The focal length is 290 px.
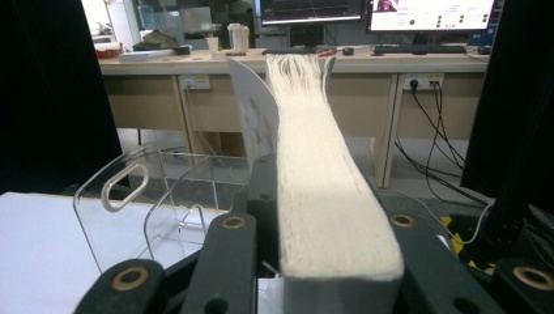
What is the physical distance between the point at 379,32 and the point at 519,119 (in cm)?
87.0

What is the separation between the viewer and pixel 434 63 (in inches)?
50.97

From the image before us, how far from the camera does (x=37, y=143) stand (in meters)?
1.370

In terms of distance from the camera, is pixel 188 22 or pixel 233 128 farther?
pixel 188 22

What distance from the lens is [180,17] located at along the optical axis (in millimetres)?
4545

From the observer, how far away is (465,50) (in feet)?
4.609

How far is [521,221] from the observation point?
115.9 centimetres

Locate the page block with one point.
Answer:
(320, 196)

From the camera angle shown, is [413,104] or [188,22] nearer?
[413,104]

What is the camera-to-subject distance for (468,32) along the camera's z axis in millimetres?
1487

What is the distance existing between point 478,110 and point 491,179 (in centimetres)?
32.8

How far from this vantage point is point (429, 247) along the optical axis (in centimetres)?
6.3

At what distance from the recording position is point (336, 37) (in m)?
1.930

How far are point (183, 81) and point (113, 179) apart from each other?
1.378m

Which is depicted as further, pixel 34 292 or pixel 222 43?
pixel 222 43

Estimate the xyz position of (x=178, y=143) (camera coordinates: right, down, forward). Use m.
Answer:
(-0.815, -0.119, 2.347)

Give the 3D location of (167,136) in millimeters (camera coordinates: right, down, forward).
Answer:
(-957, -184, 2491)

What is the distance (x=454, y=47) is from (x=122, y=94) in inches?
74.22
